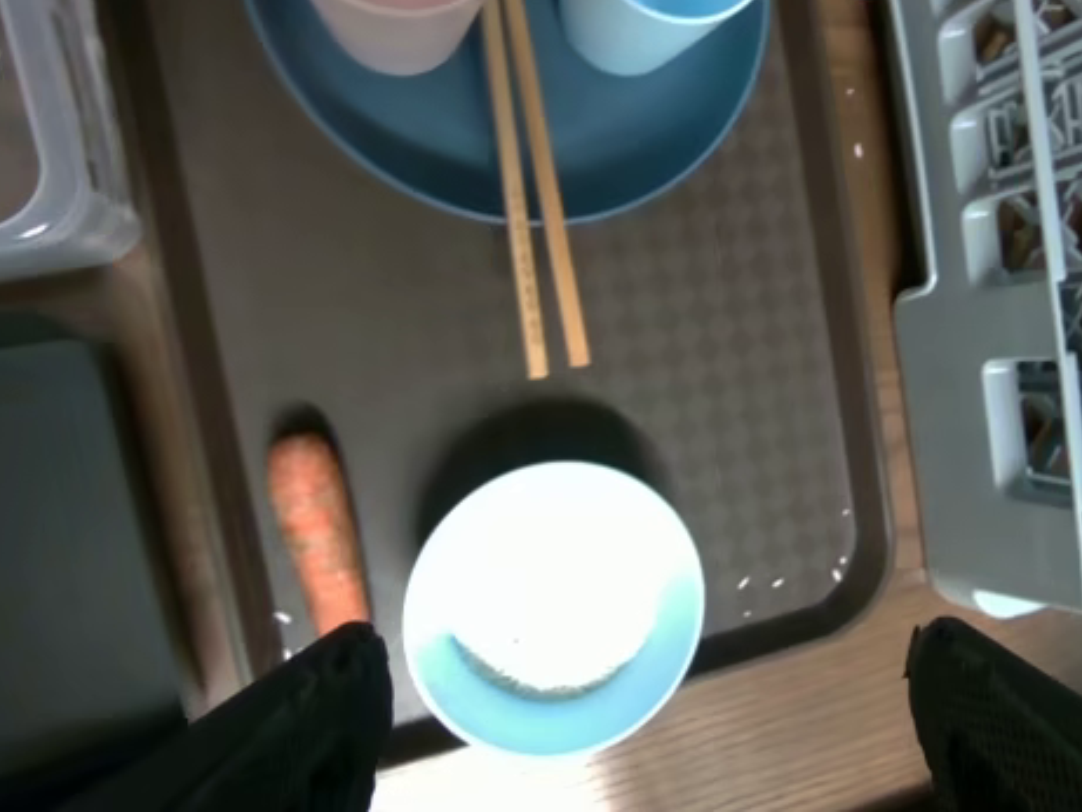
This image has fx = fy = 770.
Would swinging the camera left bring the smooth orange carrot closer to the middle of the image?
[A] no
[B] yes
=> B
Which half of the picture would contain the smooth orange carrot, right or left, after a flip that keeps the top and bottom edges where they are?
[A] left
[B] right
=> B
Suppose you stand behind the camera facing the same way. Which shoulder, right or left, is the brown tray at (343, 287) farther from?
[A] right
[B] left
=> A
